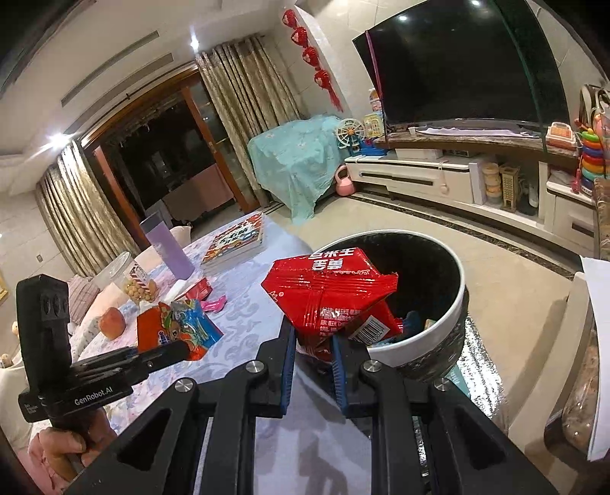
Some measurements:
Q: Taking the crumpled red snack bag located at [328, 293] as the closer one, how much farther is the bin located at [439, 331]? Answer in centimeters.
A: 5.8 cm
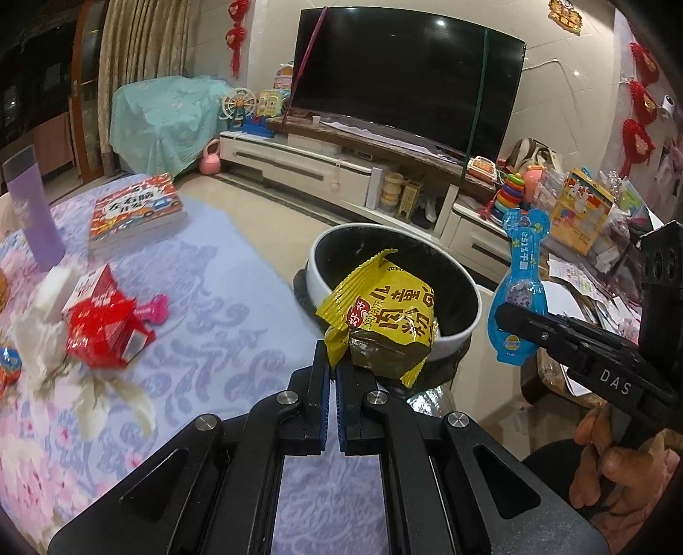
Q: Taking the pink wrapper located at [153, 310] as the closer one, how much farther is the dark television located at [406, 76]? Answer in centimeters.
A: 72.0 cm
